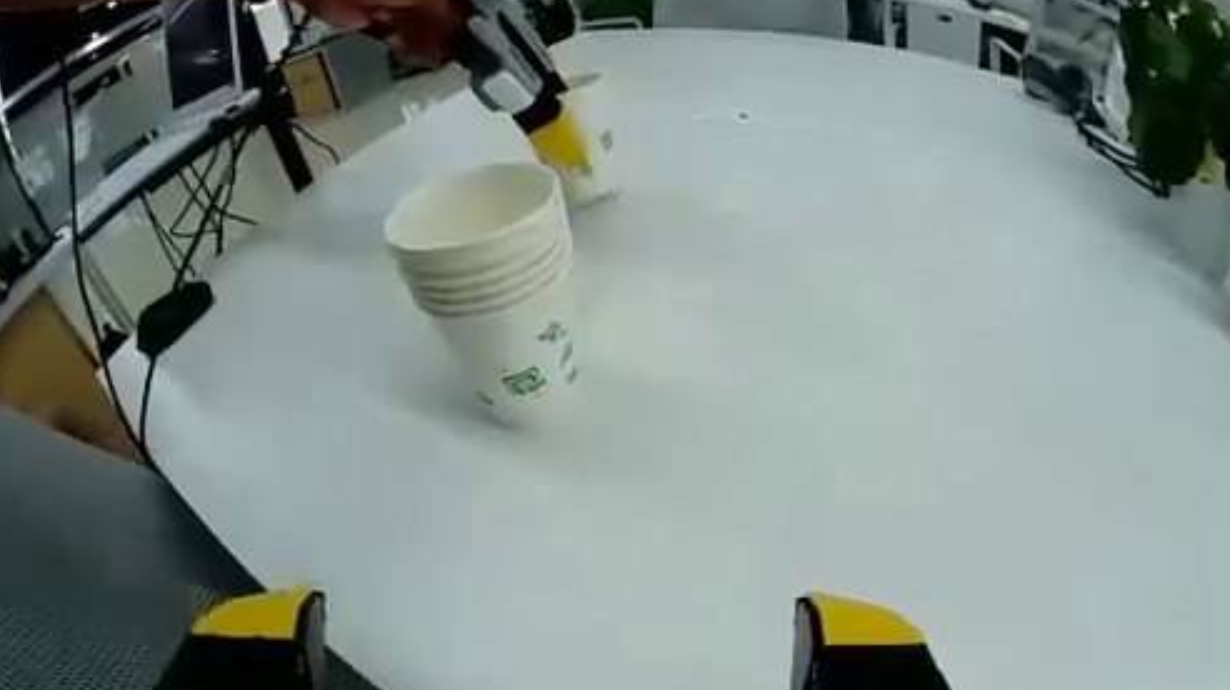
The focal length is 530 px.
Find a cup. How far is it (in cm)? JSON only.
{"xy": [478, 241], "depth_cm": 18.4}
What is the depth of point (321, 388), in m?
0.322
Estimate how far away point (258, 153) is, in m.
3.499
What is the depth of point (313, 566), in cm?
22.5
